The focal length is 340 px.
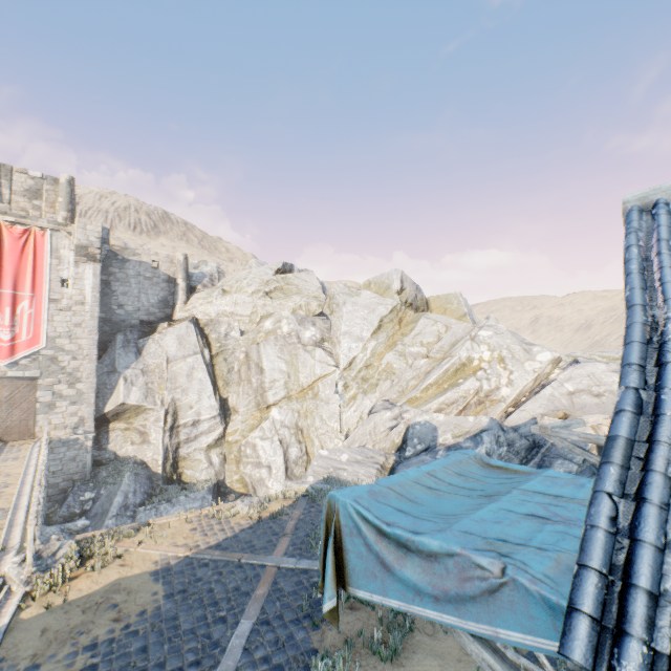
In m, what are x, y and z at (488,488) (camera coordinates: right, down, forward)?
(2.17, 2.17, 4.78)

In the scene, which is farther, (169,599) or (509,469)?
(169,599)

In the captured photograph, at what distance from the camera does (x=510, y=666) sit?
2.87 meters

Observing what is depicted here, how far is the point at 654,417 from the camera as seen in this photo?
6.67 ft

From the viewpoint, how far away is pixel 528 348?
1773cm

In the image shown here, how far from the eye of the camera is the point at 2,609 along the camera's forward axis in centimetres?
661

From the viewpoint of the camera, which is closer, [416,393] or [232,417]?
[416,393]

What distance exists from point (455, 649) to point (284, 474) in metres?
16.9

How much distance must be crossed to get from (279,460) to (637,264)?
21582 millimetres

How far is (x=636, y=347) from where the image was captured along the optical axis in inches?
93.8

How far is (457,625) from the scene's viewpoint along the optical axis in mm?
2957

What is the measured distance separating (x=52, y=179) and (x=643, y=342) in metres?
36.8

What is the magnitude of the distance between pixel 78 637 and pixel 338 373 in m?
18.2

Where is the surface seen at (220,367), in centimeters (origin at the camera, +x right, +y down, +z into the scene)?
(-943, 263, 2755)

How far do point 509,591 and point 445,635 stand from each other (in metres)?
4.61

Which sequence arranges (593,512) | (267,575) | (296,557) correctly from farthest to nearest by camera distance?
1. (296,557)
2. (267,575)
3. (593,512)

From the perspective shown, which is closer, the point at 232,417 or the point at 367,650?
the point at 367,650

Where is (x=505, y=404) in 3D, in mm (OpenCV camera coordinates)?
(8157, 3288, 16062)

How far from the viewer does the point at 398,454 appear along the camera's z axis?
605 inches

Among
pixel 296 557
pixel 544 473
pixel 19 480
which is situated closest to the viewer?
pixel 544 473

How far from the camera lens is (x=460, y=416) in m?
15.6

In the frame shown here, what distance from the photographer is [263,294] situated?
30.5m

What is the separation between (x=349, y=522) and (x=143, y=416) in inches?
993
